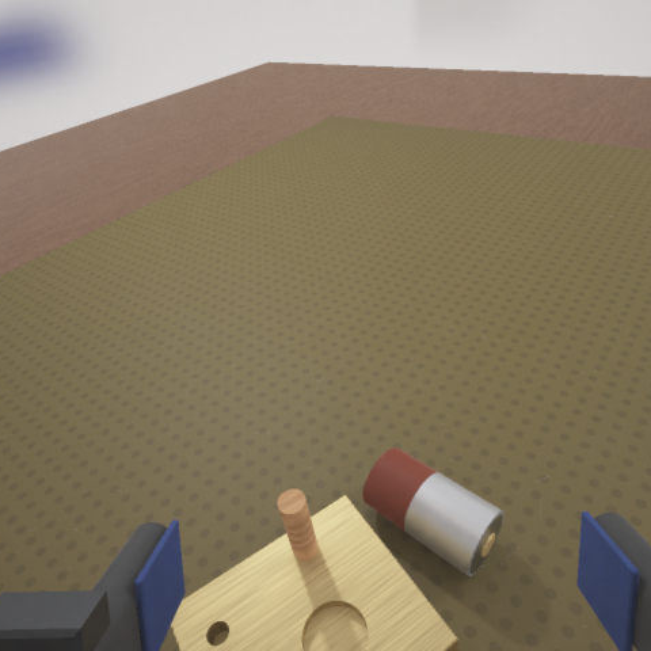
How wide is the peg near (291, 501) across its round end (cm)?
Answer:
1.1 centimetres
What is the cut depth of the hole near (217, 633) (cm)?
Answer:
0.9 centimetres
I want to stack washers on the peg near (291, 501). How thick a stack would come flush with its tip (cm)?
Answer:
3.5 centimetres
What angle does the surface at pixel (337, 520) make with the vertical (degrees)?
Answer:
90°
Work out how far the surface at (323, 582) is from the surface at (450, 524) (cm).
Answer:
6.2 centimetres
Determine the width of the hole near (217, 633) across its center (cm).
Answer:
0.9 centimetres
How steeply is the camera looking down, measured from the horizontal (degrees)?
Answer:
37°
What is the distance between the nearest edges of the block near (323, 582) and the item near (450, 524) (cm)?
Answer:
1.3 centimetres
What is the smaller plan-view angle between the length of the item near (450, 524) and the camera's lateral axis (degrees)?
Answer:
43°
